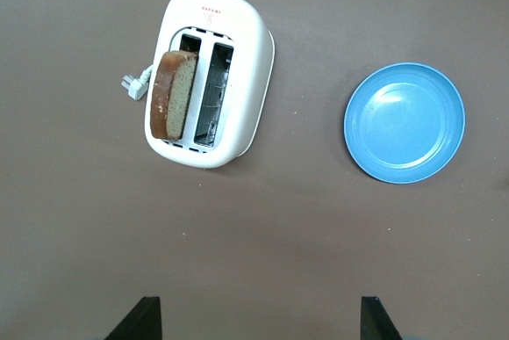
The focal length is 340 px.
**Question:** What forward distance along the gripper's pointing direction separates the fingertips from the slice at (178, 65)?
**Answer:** 217 mm

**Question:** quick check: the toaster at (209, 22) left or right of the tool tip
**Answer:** Left

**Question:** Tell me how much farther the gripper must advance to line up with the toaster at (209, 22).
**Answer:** 264 mm

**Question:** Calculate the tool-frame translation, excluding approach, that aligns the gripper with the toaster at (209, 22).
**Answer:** Left: 80 mm / up: 224 mm

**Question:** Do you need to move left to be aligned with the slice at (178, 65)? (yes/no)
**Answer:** Yes

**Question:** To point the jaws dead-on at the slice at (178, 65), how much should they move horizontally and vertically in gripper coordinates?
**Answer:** Left: 104 mm / up: 162 mm

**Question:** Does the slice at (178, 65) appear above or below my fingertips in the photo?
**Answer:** Above

